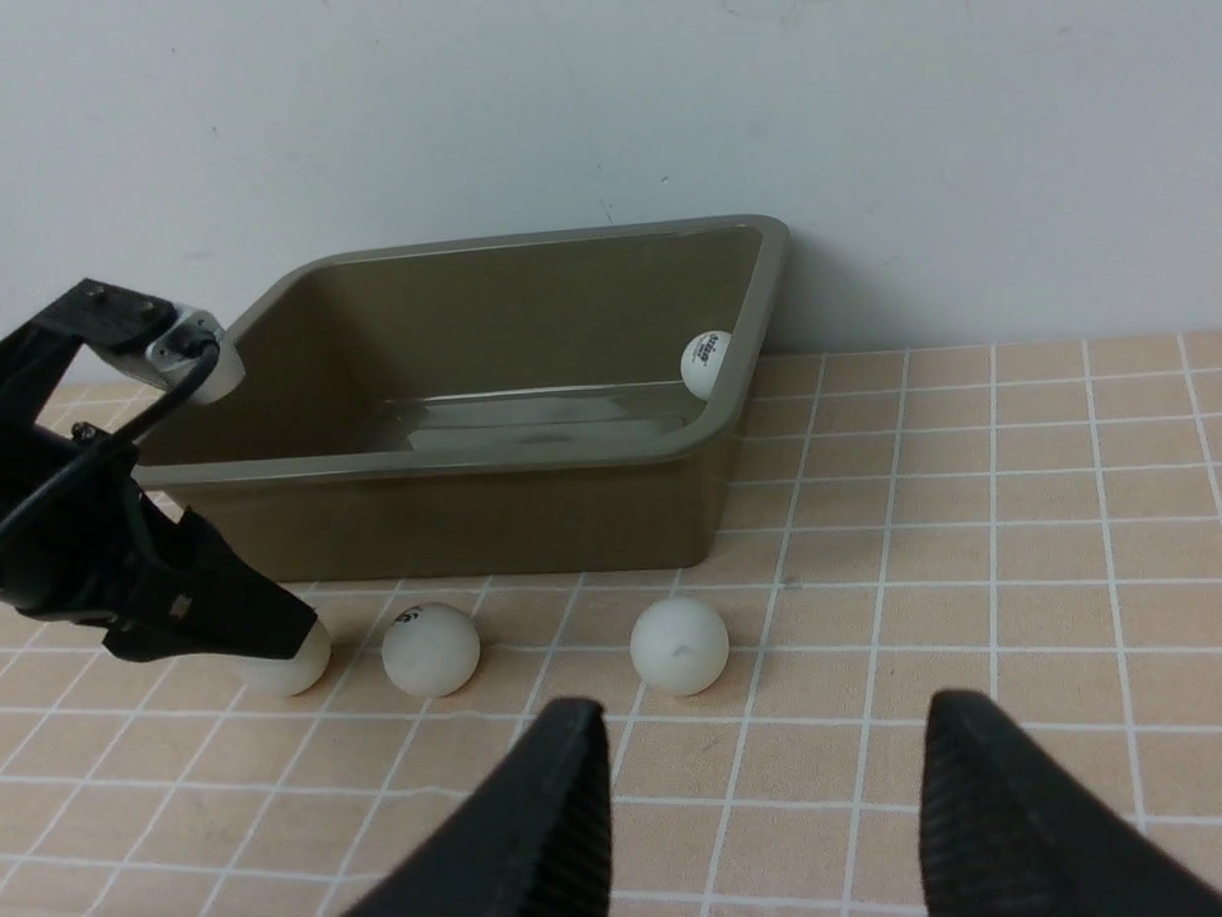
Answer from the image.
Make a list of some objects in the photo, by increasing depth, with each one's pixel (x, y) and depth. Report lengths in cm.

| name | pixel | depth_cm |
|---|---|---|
| white ball | [679, 646] | 45.4 |
| white ball | [433, 648] | 48.4 |
| white ball | [703, 358] | 62.7 |
| brown bin | [574, 400] | 68.6 |

